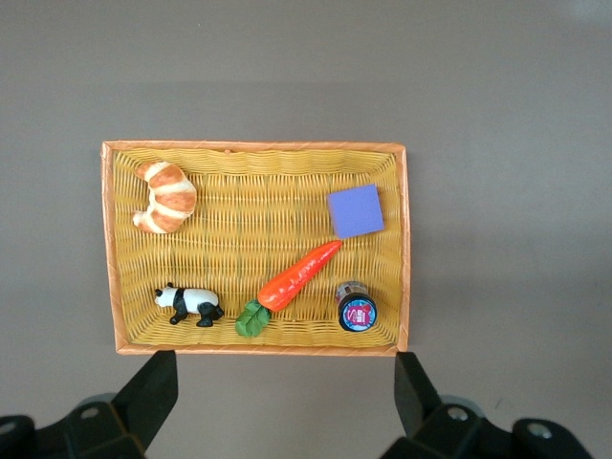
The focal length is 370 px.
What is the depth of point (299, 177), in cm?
53.5
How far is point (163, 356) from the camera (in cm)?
14.2
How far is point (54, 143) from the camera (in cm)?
53.1
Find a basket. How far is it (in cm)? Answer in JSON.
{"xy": [260, 215], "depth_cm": 54.0}
